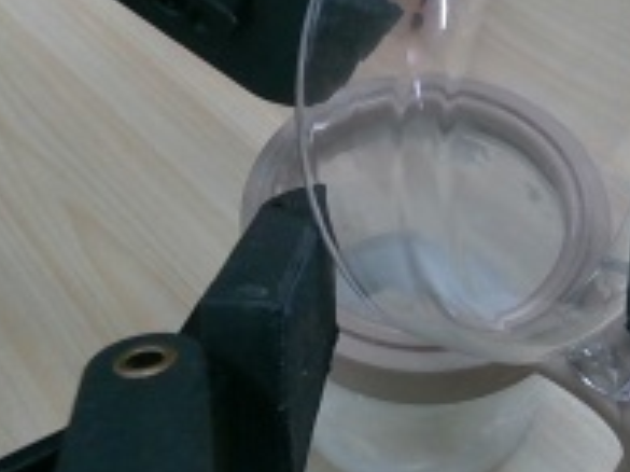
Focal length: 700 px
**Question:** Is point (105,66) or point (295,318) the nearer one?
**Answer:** point (295,318)

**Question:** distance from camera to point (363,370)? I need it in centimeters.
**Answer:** 14.2 cm

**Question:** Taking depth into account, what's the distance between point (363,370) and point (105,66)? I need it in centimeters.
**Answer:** 22.8 cm

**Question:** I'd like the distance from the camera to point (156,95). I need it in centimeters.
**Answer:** 30.7 cm

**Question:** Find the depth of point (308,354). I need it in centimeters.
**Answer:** 8.1 cm

